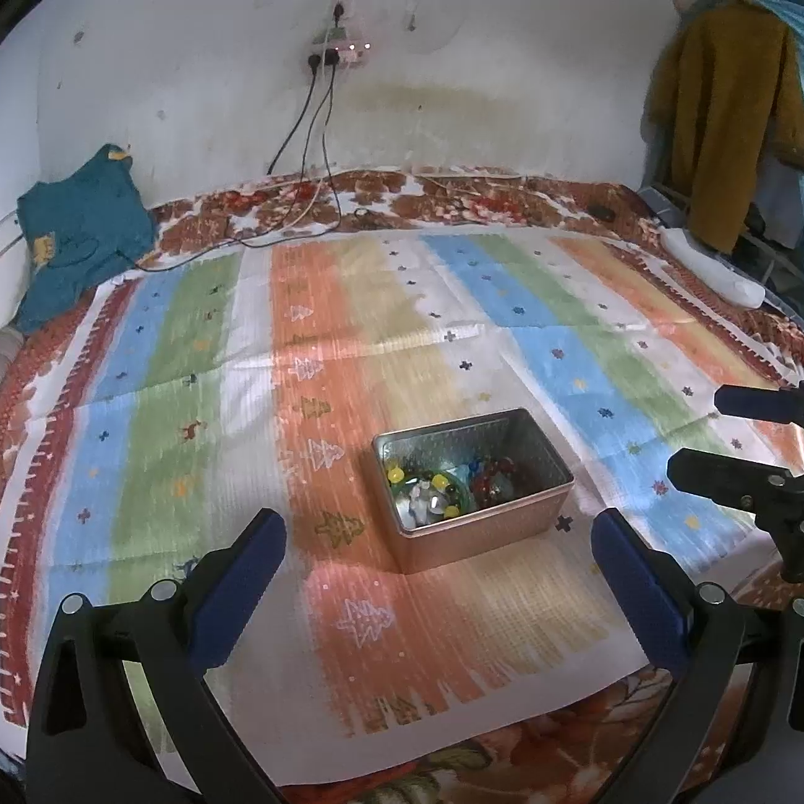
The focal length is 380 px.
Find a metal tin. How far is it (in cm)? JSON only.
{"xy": [508, 433], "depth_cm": 34.5}
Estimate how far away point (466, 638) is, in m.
0.234
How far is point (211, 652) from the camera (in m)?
0.061
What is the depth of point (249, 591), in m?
0.084
